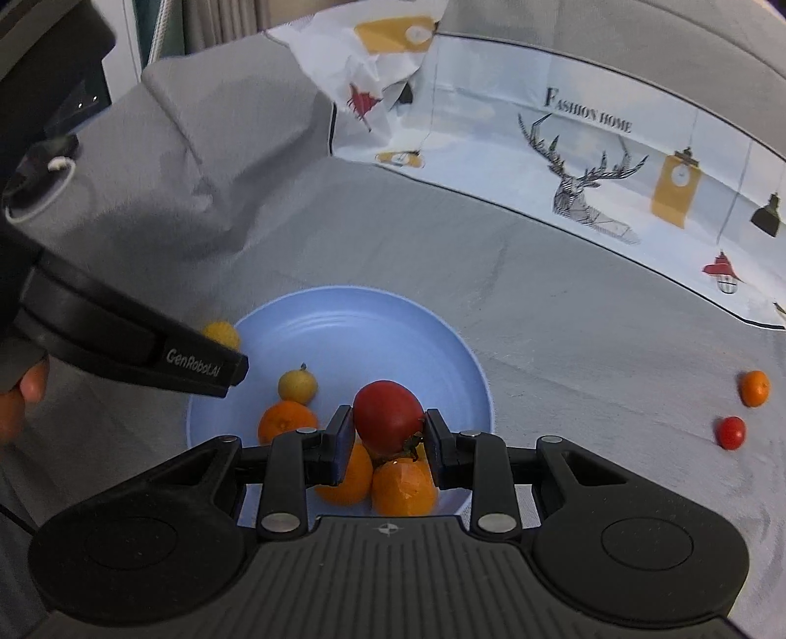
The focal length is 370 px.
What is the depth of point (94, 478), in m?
0.192
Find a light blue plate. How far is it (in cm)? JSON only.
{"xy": [353, 335], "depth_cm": 27.0}
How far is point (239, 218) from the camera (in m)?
0.320
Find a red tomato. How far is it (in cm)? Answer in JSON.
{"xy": [386, 413], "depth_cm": 13.1}
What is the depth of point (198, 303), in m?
0.298
